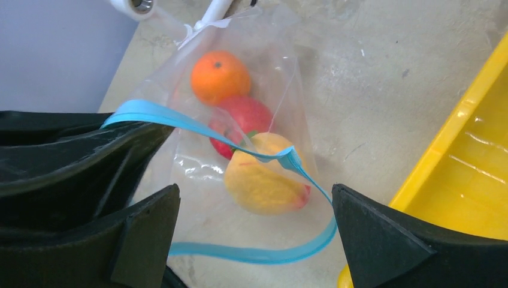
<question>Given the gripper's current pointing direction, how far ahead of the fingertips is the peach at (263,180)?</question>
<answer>Approx. 1.8 in</answer>
